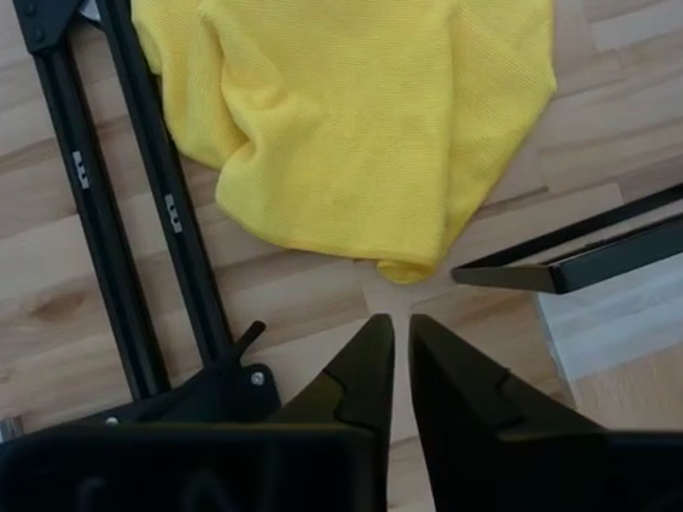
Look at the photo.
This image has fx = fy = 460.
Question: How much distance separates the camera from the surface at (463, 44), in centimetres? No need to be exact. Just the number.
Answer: 33

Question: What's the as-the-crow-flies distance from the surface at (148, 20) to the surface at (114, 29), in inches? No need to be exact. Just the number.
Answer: 1

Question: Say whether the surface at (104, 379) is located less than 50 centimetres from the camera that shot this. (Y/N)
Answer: Y

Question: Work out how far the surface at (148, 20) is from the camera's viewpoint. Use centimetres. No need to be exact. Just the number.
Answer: 33

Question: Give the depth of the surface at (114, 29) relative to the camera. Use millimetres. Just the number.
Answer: 342

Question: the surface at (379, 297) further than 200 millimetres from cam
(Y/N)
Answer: Y

